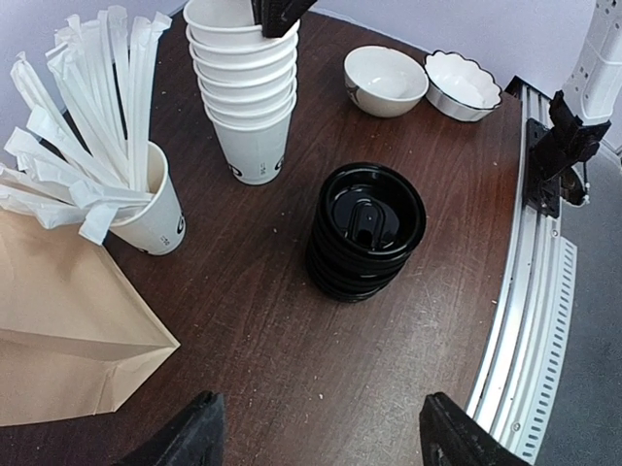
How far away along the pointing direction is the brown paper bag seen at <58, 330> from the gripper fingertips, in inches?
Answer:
About 1.2 in, forward only.
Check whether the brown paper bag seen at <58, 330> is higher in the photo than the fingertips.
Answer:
Yes.
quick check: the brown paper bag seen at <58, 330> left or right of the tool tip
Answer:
That's left.
